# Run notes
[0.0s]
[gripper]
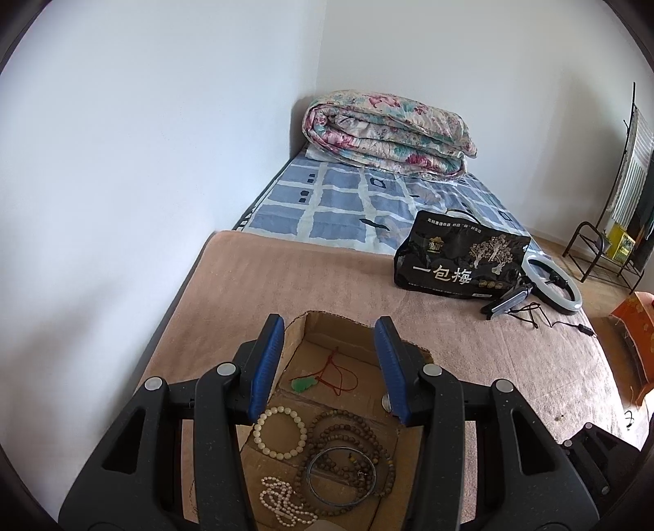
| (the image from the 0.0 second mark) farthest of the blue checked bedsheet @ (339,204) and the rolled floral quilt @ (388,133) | The rolled floral quilt. |
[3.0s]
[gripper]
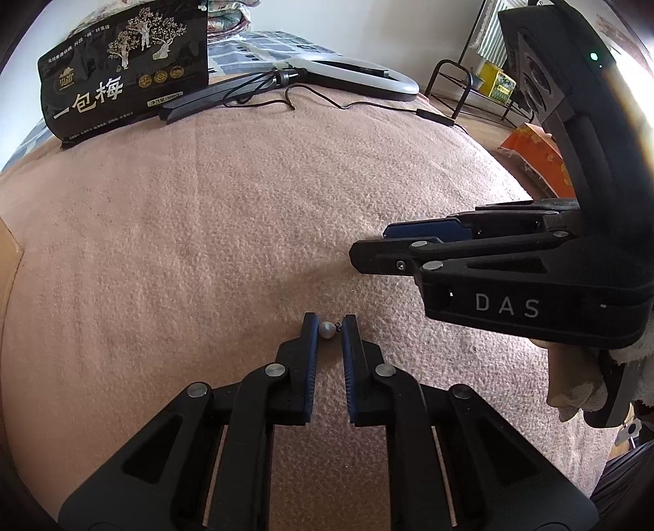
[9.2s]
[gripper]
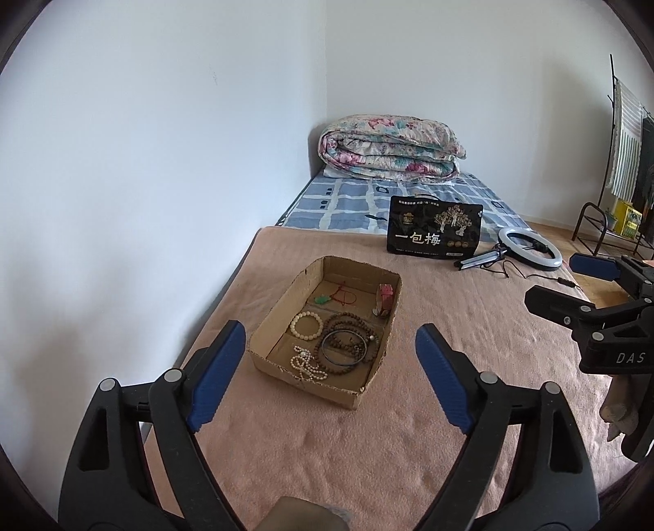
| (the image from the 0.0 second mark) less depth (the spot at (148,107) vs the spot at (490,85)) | The spot at (148,107). |
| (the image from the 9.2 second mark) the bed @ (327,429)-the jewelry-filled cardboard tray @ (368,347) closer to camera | The bed. |
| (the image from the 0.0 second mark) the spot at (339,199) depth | 71.1 centimetres. |
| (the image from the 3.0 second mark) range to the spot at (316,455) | 8.7 centimetres. |
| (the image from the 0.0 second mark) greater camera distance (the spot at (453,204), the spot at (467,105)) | The spot at (467,105). |
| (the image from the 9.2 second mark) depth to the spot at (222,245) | 51.4 centimetres. |
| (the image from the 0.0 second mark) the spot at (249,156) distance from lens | 56.5 centimetres. |
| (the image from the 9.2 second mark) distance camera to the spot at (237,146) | 51.9 centimetres. |
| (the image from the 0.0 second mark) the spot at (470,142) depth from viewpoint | 85.5 centimetres. |
